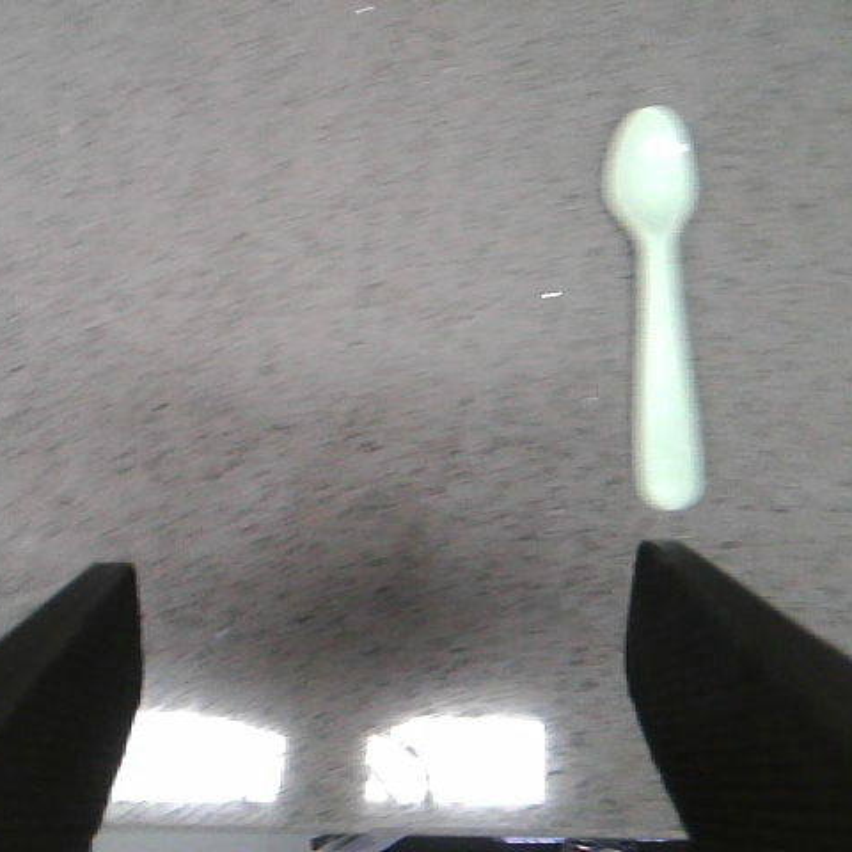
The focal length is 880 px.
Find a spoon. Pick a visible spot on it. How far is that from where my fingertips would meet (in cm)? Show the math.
Where the fingertips would meet: at (385, 606), depth ≈ 12.0 cm
Spoon: at (652, 167), depth ≈ 34.7 cm
Forward = object depth - fingertip depth = 34.7 - 12.0 = 22.7 cm
Right of the fingertips ≈ 10.5 cm
Down from the fingertips ≈ -11.7 cm
Total distance = sqrt(forward^2 + right^2 + down^2) = sqrt(22.7^2 + 10.5^2 + (-11.7)^2) = 27.6 cm
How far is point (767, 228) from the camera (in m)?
0.355
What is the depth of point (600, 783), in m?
0.298
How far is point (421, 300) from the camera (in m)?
0.339
